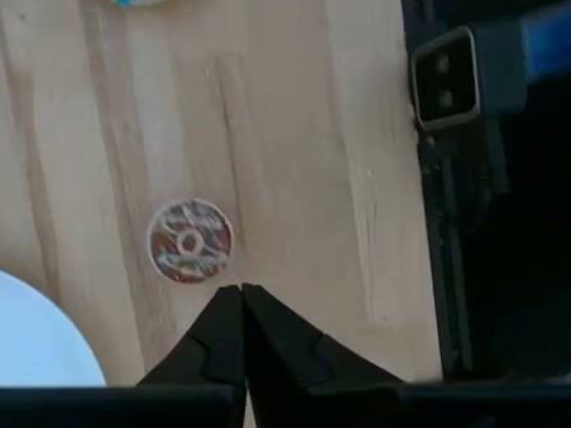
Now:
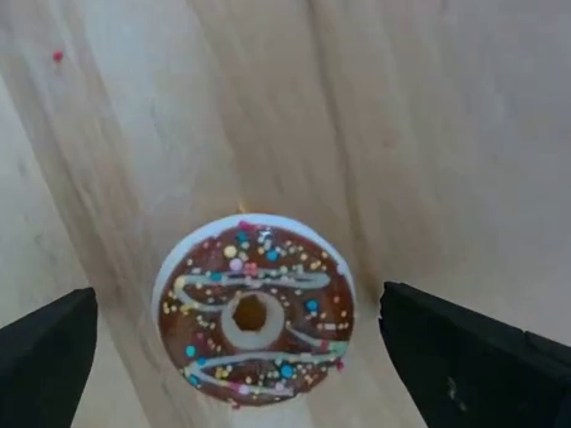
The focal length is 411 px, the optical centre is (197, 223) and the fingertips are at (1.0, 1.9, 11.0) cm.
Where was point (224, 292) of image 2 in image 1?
[180, 226]
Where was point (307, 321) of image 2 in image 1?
[212, 243]
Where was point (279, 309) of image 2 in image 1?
[202, 239]
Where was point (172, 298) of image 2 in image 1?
[159, 227]
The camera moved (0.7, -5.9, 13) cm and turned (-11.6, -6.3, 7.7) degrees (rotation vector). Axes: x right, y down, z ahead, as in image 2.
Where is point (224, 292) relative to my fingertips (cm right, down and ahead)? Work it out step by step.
In image 1: (180, 226)
Lens distortion: small
Corrected for the turn = (180, 226) rotated by (11.6, 6.3, -7.7) degrees = (220, 141)
Shift in y = 141 − 292 = -151 px
Pixels from centre = 141 − 223 = -82 px
Depth = (focal length × move down − pixels from centre × move ahead) ÷ shift = (411 × (-5.9) − (-82) × 13) ÷ (-151) = (-2424.9 − (-1066)) ÷ (-151) = -1358.9 ÷ (-151) = 9.0 cm
Right of the camera = (x − centre x) × depth ÷ focal length = (224 − 197) × 9.0 ÷ 411 = 0.6 cm
Down from the camera = (y − centre y) × depth ÷ focal length = (292 − 223) × 9.0 ÷ 411 = 1.5 cm
From the fingertips = (right, down, depth) − fingertips = (0.6, 1.5, 9.0) − (1.0, 1.9, 11.0) = (-0.4, -0.4, -2.0) cm
Is that point where the fingertips would close? maybe
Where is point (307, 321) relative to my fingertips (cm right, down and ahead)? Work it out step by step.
In image 1: (212, 243)
Lens distortion: small
Corrected for the turn = (212, 243) rotated by (11.6, 6.3, -7.7) degrees = (255, 154)
Shift in y = 154 − 321 = -167 px
Pixels from centre = 154 − 223 = -69 px
Depth = (focal length × move down − pixels from centre × move ahead) ÷ shift = (411 × (-5.9) − (-69) × 13) ÷ (-167) = (-2424.9 − (-897)) ÷ (-167) = -1527.9 ÷ (-167) = 9.1 cm
Right of the camera = (x − centre x) × depth ÷ focal length = (307 − 197) × 9.1 ÷ 411 = 2.4 cm
Down from the camera = (y − centre y) × depth ÷ focal length = (321 − 223) × 9.1 ÷ 411 = 2.2 cm
From the fingertips = (right, down, depth) − fingertips = (2.4, 2.2, 9.1) − (1.0, 1.9, 11.0) = (1.4, 0.3, -1.9) cm
Is that point where the fingertips would close? yes
